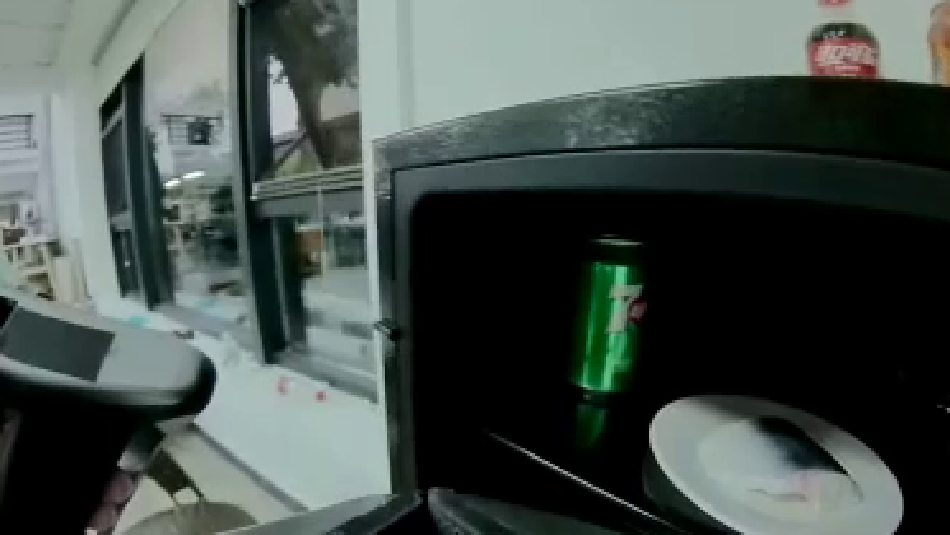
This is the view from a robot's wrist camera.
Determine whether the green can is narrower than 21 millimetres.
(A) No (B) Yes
A
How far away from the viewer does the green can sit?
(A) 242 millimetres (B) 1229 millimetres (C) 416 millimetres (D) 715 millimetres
A
